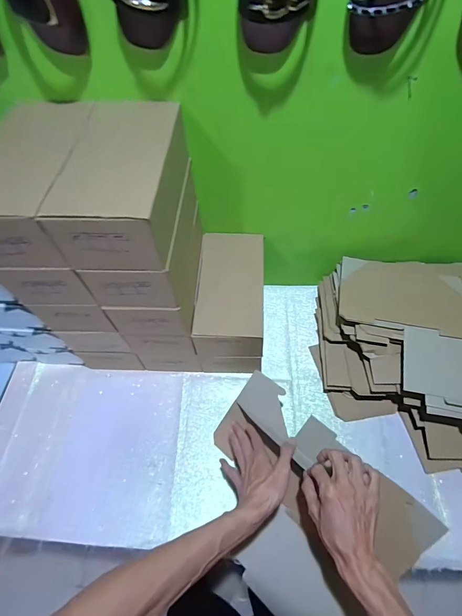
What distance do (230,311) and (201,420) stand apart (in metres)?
0.278

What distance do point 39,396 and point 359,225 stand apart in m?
0.858

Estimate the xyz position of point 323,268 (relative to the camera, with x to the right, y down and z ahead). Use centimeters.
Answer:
(24.4, -10.4, 85.1)

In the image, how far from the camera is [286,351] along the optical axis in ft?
2.681

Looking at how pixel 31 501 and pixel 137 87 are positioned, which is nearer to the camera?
pixel 137 87

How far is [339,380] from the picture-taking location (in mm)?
727

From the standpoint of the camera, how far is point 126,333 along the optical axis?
64.4cm

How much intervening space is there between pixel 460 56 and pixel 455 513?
775 mm

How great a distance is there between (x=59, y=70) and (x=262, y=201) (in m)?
0.416

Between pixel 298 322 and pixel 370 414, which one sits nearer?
pixel 370 414

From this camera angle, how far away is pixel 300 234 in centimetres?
77.9

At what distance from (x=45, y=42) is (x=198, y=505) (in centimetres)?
81.9

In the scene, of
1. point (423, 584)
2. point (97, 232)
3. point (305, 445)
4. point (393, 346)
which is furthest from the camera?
point (423, 584)

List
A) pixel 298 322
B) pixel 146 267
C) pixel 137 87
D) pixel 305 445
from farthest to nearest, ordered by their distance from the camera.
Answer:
1. pixel 298 322
2. pixel 305 445
3. pixel 137 87
4. pixel 146 267

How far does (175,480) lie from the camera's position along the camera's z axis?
679 mm

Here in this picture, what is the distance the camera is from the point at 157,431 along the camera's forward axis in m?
0.742

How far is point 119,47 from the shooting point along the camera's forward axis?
0.466 m

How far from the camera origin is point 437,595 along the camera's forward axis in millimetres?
1151

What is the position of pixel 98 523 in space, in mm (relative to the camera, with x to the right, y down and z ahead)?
(-265, 434, 649)

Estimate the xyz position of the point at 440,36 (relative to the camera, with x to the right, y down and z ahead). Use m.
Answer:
(0.283, -0.366, 0.437)

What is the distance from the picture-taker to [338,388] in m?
0.727

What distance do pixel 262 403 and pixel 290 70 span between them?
581mm

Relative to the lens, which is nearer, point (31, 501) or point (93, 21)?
point (93, 21)
